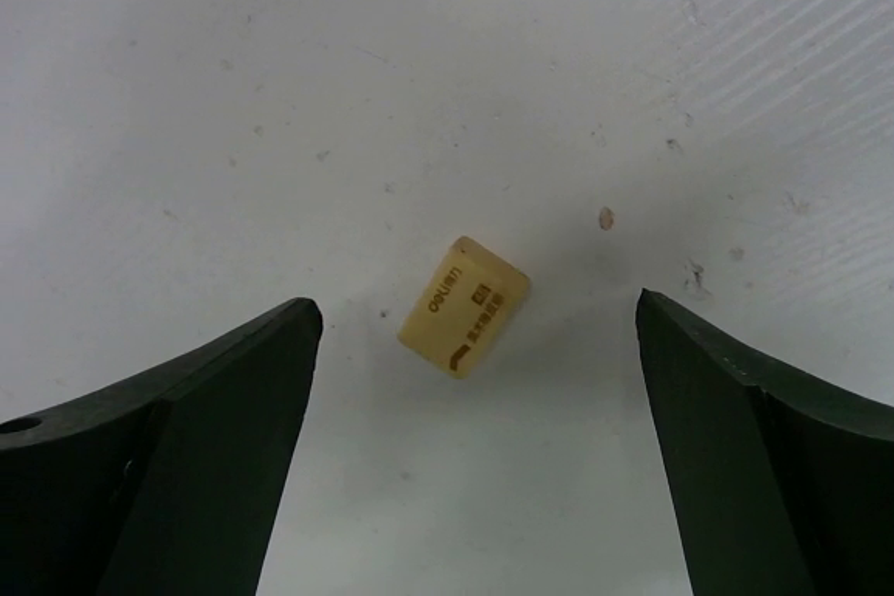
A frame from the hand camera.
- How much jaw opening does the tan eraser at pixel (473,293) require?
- It measures about 2.2 centimeters.
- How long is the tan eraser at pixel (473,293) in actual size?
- 3.3 centimeters, roughly.
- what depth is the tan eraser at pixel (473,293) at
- Estimated at 15.5 centimeters.
